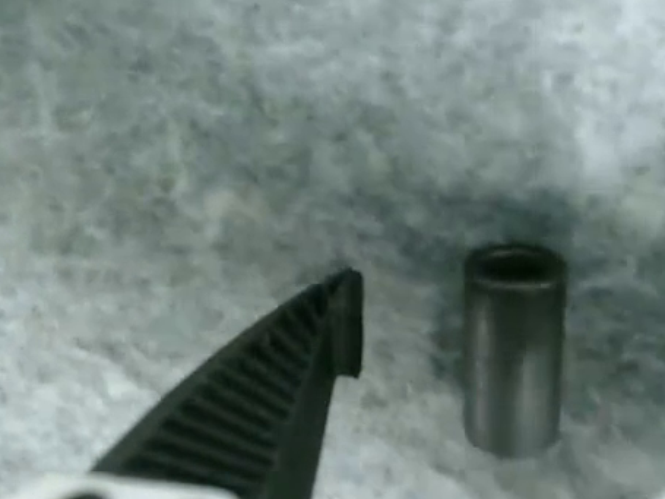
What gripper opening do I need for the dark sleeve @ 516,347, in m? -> roughly 0.017m
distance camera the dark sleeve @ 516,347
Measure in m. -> About 0.114m from the camera.
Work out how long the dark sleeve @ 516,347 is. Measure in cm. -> I make the dark sleeve @ 516,347 about 3.9cm.
